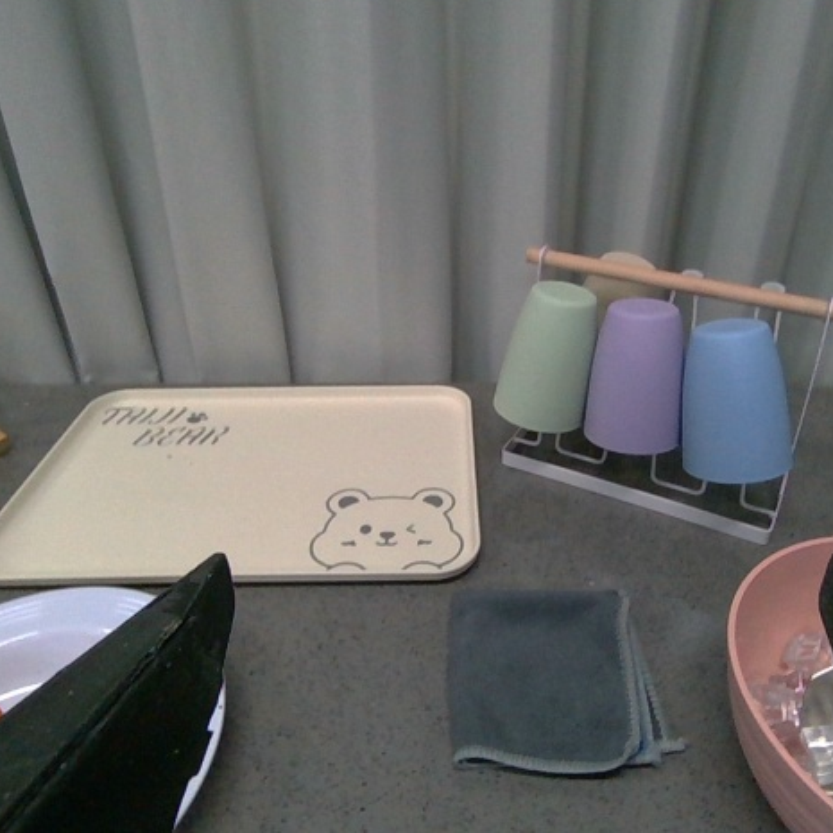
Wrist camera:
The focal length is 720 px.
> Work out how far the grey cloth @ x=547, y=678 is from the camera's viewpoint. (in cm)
Approximately 43.2 centimeters.
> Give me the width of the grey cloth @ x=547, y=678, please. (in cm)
Approximately 12.3 centimeters.
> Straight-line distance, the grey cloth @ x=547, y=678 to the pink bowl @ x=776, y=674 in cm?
Approximately 13.0 centimeters.
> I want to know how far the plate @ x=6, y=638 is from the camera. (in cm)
Approximately 43.4 centimeters.
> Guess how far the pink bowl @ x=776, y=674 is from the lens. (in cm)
Approximately 40.2 centimeters.
